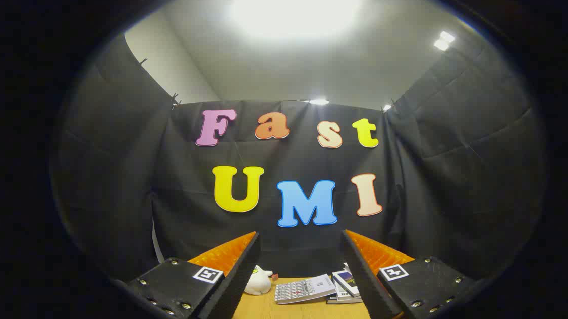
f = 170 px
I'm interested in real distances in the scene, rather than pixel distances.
The distance separating the point at x=330, y=116 and the point at x=330, y=114 is roughly 23 mm.
Going straight from the point at x=261, y=278 to the point at x=356, y=56 covers 2850 mm.
As far as I can tell, the point at x=330, y=114 is 1145 mm from the camera.
The point at x=356, y=56 is at a depth of 1773 mm.
The point at x=269, y=274 appears at a camera distance of 552 mm.
Relative to the camera, the point at x=330, y=116 sits at a depth of 1137 mm.
The depth of the point at x=313, y=96 is 2727 mm.
The z-distance from the camera to the point at x=261, y=278 is 500 mm.
